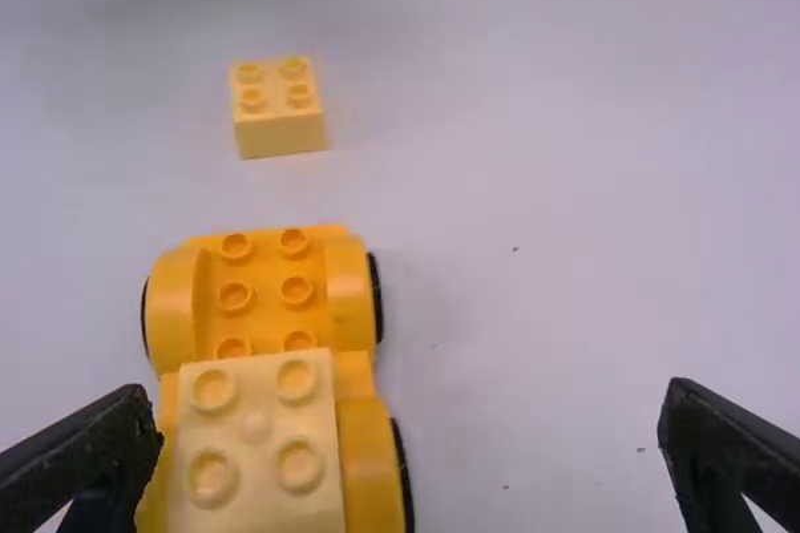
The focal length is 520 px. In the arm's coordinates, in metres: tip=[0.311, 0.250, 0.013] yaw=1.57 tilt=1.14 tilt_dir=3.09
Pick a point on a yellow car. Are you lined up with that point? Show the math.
Yellow car: at (267, 282)
Spot straight below the gripper: (399, 443)
Offset right in the image ≈ -0.036 m
Offset up in the image ≈ 0.044 m
Image right, in the arm's axes = (cos(yaw), sin(yaw)) = (cos(1.57), sin(1.57)) = (0.001, 1.000)
Image up, in the arm's axes = (-sin(yaw), cos(yaw)) = (-1.000, 0.001)
Move = offset right × image right + offset up × image up = -0.036 × (0.001, 1.000) + 0.044 × (-1.000, 0.001) = (-0.044, -0.036) m
New position = tip + move = (0.311, 0.250) + (-0.044, -0.036) = (0.267, 0.214) m
Length of the move = √((-0.044)² + (-0.036)²) = 0.057 m
Lined up (within 0.02 m)? 0.057 ≥ 0.02, so no
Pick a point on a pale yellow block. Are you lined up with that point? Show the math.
Pale yellow block: at (254, 440)
Spot straight below the gripper: (399, 443)
Offset right in the image ≈ -0.030 m
Offset up in the image ≈ -0.002 m
Image right, in the arm's axes = (cos(yaw), sin(yaw)) = (cos(1.57), sin(1.57)) = (0.001, 1.000)
Image up, in the arm's axes = (-sin(yaw), cos(yaw)) = (-1.000, 0.001)
Move = offset right × image right + offset up × image up = -0.030 × (0.001, 1.000) + (-0.002) × (-1.000, 0.001) = (0.002, -0.030) m
New position = tip + move = (0.311, 0.250) + (0.002, -0.030) = (0.313, 0.220) m
Length of the move = √(0.002² + (-0.030)²) = 0.030 m
Lined up (within 0.02 m)? 0.030 ≥ 0.02, so no
